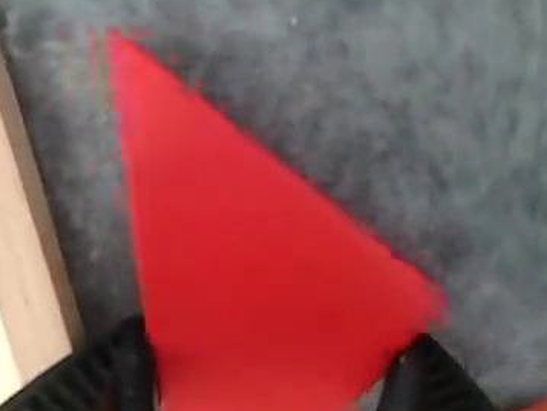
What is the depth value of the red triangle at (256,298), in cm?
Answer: Maybe 10.9 centimeters.
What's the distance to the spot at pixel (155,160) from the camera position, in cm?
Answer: Approximately 10.2 centimeters.
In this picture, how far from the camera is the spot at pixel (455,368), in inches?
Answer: Around 4.4 inches.
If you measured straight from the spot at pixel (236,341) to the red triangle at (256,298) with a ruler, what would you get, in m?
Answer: I get 0.008 meters.
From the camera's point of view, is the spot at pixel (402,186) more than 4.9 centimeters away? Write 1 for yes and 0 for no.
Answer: 1
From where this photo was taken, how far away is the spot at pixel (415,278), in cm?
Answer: Estimated at 11.5 centimeters.
